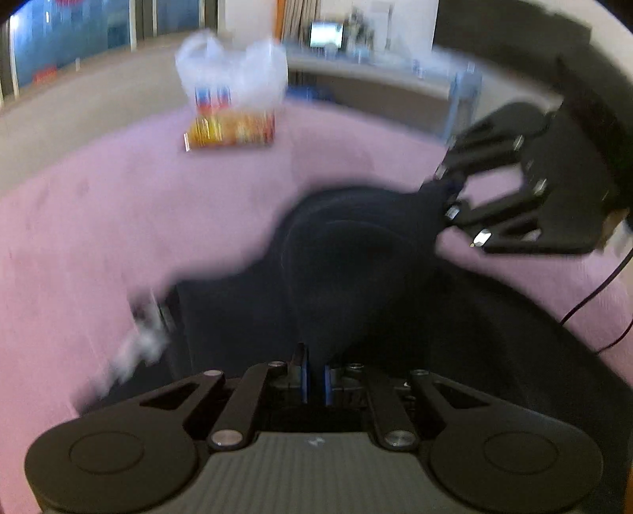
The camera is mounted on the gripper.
**Question:** Pick the nearer of the spot at x=77, y=405 and the spot at x=139, y=63.
**Answer:** Between the spot at x=139, y=63 and the spot at x=77, y=405, the nearer to the camera turns out to be the spot at x=77, y=405.

**Question:** Pick the nearer of the spot at x=463, y=77 and the spot at x=124, y=312.
**Answer:** Between the spot at x=124, y=312 and the spot at x=463, y=77, the nearer to the camera turns out to be the spot at x=124, y=312.

**Question:** Pick the nearer of the spot at x=325, y=56 and the spot at x=352, y=145.
**Answer:** Between the spot at x=352, y=145 and the spot at x=325, y=56, the nearer to the camera turns out to be the spot at x=352, y=145.

**Question:** depth of the spot at x=154, y=94
**Answer:** The scene depth at the spot at x=154, y=94 is 137.5 cm.

